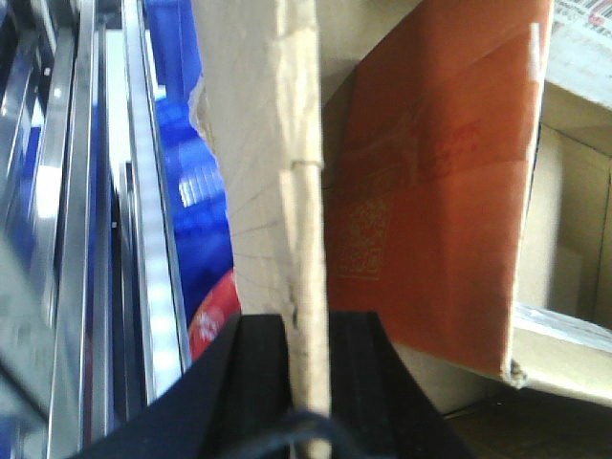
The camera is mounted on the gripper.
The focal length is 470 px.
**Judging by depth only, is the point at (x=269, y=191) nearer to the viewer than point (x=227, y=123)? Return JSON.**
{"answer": true}

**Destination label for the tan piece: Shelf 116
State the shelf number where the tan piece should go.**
Shelf 116

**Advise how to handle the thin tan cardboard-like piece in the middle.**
Grip it gently to avoid bending it.

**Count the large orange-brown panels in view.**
There is one large orange-brown panel.

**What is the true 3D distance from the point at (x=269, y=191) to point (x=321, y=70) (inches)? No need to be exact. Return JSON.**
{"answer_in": 9}

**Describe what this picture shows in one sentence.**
A close-up view shows a tan cardboard-like edge running down the middle, with an orange-brown panel to its right, blue and red items behind it, metal rails on the left and dark gripper parts at the bottom.

